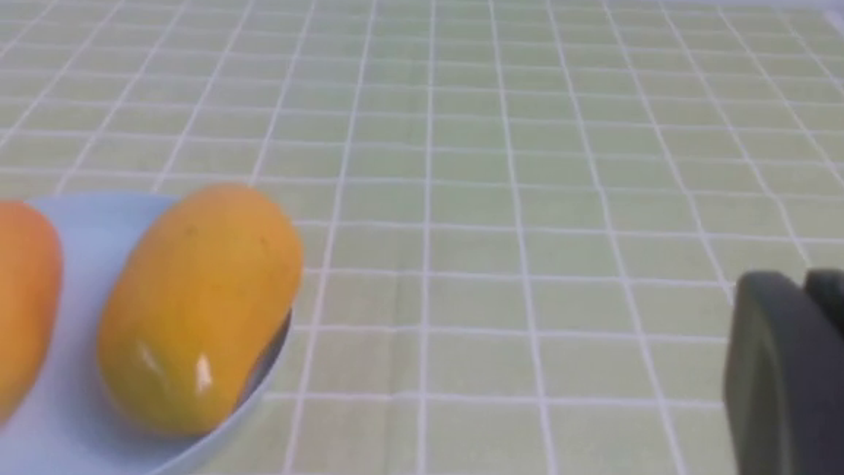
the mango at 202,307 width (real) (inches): 2.6
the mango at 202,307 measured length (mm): 105
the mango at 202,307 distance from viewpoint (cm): 32.5
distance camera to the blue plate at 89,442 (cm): 32.9
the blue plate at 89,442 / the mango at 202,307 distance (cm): 6.6
